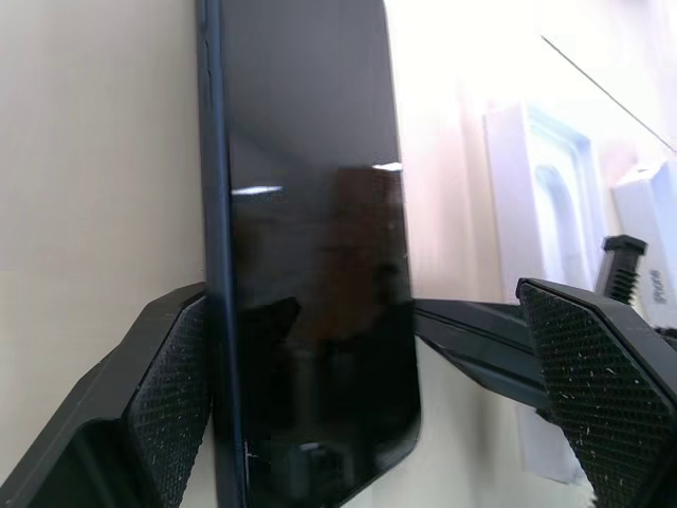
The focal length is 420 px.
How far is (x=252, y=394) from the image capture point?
85 millimetres

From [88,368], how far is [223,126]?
56 mm

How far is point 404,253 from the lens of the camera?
136 millimetres

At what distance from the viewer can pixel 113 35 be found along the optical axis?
0.298ft

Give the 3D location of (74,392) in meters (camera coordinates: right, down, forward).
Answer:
(-0.039, 0.020, 0.060)

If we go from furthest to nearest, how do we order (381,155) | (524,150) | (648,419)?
(524,150) > (381,155) > (648,419)

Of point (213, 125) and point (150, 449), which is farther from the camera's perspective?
point (213, 125)

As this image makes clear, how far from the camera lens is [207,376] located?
0.275ft

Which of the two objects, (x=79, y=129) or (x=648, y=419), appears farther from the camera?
(x=79, y=129)

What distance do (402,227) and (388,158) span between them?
2.3cm

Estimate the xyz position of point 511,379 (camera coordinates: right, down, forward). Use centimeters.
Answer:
(5.3, 3.8, 12.8)

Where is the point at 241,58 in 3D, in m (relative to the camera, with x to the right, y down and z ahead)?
(-0.022, -0.044, 0.092)

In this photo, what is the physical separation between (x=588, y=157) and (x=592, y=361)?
21.9 cm

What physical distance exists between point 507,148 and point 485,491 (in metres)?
0.15

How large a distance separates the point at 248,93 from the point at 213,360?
0.191 feet

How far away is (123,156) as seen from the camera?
88 mm

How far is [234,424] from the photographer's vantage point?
83 millimetres

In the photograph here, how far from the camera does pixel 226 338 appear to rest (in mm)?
83

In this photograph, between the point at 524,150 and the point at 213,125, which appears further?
the point at 524,150

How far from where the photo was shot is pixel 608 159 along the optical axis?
310 millimetres

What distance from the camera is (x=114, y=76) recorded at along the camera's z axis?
9.0 cm

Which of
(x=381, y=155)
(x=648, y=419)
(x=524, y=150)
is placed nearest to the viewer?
(x=648, y=419)

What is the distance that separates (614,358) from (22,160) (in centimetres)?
11.2
